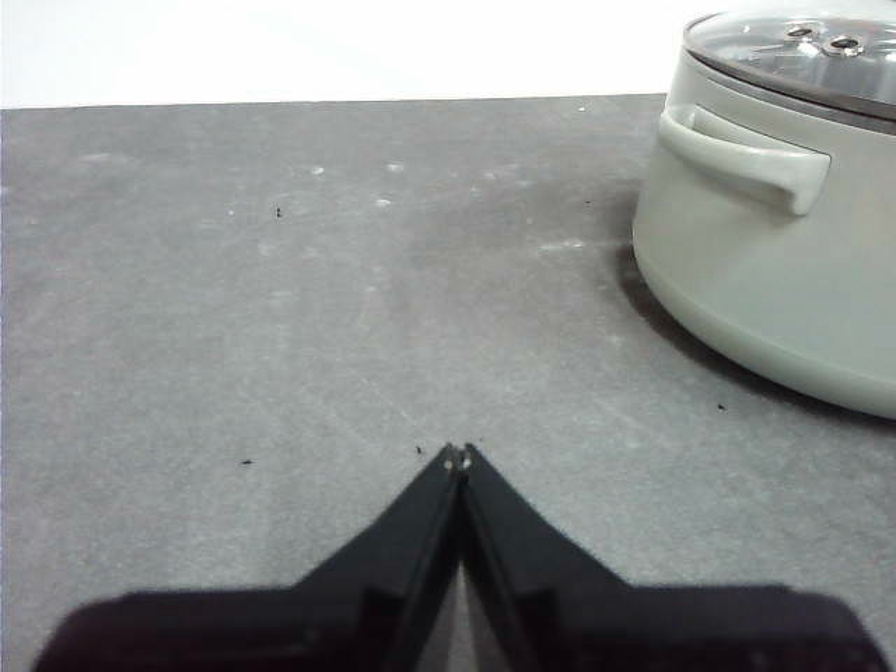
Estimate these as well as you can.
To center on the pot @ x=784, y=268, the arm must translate right.
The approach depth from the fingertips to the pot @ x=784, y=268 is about 0.144 metres.
